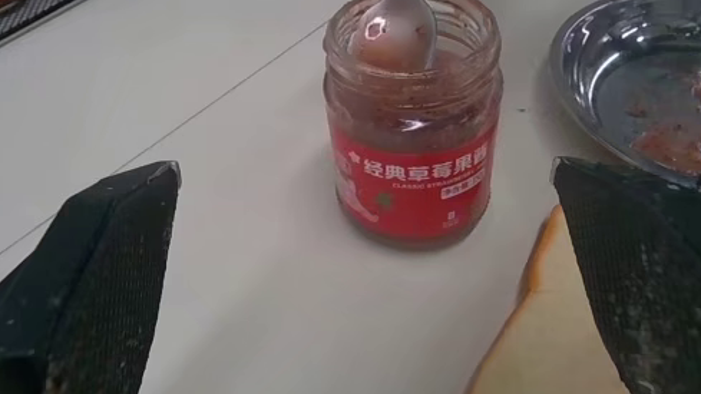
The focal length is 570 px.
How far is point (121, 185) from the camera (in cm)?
8.2
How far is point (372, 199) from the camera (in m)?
0.193
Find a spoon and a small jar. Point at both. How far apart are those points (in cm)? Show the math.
Spoon: pixel (393, 39), depth ≈ 17.3 cm
Small jar: pixel (412, 132), depth ≈ 17.1 cm
Gap across the image ≈ 2.9 cm
Depth gap = 17.3 − 17.1 = 0.2 cm
Straight-line distance = √(gap across the image² + depth gap²) = √(2.9² + 0.2²) = 2.9 cm
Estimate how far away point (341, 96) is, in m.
0.173
